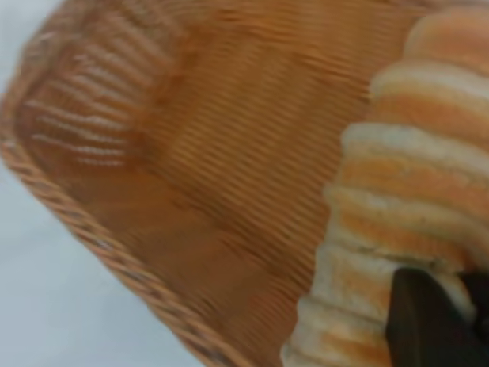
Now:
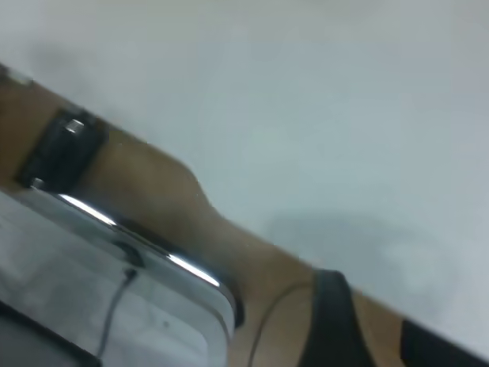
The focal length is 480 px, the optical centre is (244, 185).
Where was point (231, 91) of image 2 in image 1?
out of view
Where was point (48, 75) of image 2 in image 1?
out of view
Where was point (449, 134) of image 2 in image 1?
out of view
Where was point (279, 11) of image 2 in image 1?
out of view
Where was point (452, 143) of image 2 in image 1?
out of view
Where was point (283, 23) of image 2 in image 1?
out of view
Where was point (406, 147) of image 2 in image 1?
out of view
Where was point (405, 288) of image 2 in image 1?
out of view
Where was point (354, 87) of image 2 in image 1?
out of view
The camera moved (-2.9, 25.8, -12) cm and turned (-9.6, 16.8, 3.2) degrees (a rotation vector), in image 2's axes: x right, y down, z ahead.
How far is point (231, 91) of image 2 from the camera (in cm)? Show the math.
Same point in image 1: out of view, so can't triangulate
Estimated depth ≈ 41.2 cm
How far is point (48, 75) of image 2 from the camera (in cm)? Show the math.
Same point in image 1: out of view, so can't triangulate
Estimated depth ≈ 42.3 cm
